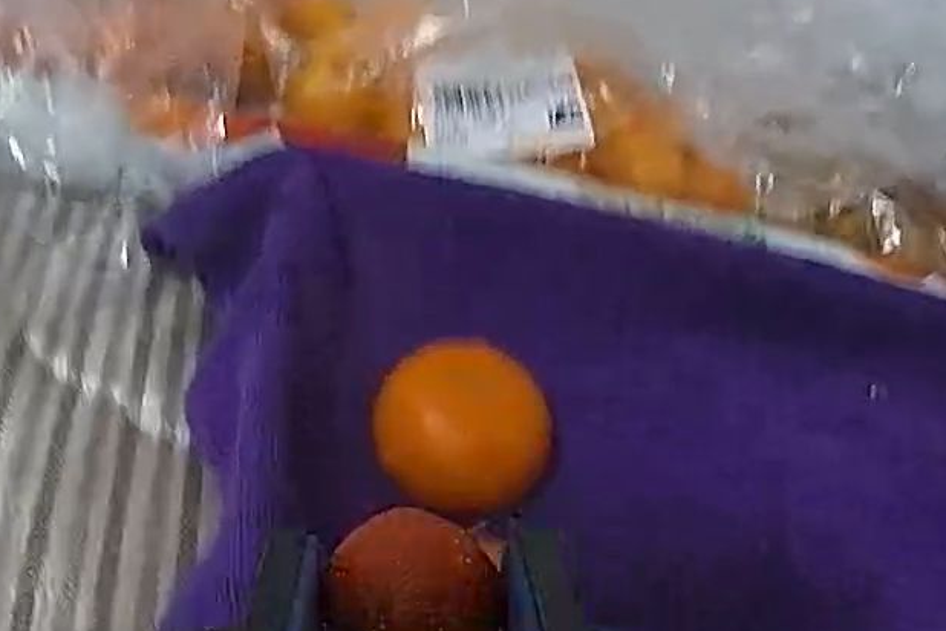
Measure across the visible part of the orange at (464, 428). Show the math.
Real size ≈ 3.9 cm
Edges: (372, 428), (550, 428)
Size in the image = 550 - 372 = 178 px
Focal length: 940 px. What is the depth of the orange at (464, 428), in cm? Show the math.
Distance from the camera = focal length × real size / size in the image = 940 × 3.9 / 178 = 20.6 cm
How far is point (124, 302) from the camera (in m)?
0.24
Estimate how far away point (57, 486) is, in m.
0.19
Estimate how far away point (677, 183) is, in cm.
31.8
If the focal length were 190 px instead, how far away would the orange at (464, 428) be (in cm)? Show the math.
Distance from the camera = focal length × real size / size in the image = 190 × 3.9 / 178 = 4.2 cm
